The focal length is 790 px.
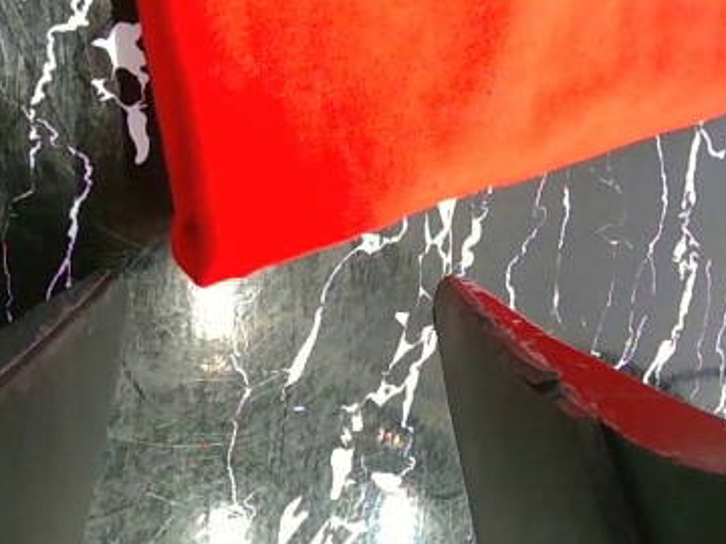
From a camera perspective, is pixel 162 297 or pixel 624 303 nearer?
pixel 162 297

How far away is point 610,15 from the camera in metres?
0.204

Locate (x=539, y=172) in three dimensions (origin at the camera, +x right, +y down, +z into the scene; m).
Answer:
(0.044, -0.026, 0.202)

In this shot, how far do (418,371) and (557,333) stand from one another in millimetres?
63

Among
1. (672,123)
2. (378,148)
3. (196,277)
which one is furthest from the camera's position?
(672,123)

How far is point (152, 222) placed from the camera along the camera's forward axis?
0.152 meters

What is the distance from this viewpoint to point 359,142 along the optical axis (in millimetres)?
158

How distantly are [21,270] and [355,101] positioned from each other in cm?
7.2

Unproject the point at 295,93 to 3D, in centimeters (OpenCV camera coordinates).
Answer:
(-1.3, -3.4, 14.5)

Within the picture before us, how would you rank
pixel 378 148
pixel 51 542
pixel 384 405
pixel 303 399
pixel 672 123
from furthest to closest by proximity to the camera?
1. pixel 672 123
2. pixel 384 405
3. pixel 303 399
4. pixel 378 148
5. pixel 51 542

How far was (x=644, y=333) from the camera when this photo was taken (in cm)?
30.1

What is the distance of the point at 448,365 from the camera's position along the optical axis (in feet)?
0.498

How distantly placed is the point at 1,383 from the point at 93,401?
0.042 meters

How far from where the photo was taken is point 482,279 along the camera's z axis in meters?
0.228

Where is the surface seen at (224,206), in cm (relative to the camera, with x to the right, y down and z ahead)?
(-2.5, -1.2, 13.9)

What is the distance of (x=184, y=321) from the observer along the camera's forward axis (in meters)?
0.164

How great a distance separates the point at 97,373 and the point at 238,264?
31mm

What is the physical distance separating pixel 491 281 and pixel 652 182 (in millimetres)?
84

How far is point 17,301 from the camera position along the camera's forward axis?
13.8 centimetres

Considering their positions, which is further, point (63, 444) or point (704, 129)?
point (704, 129)

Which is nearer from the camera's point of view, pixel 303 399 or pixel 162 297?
pixel 162 297

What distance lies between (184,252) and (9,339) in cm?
4.2

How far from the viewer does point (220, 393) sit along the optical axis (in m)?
0.176
